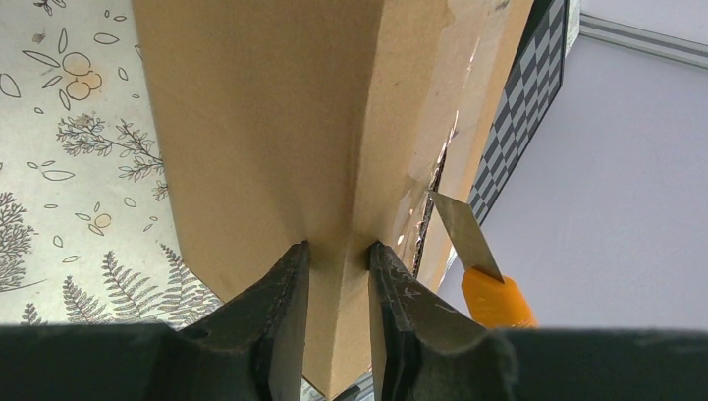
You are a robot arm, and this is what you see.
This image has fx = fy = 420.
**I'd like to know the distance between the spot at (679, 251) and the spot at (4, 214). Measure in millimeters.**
Best guess: 866 millimeters.

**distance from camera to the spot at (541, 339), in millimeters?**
The camera is 34 millimeters from the spot at (541, 339).

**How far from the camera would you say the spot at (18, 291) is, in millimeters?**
Close to 175 millimeters.

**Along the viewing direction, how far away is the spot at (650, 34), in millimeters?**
It's about 733 millimeters away.

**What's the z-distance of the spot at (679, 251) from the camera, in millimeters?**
The spot at (679, 251) sits about 699 millimeters away.

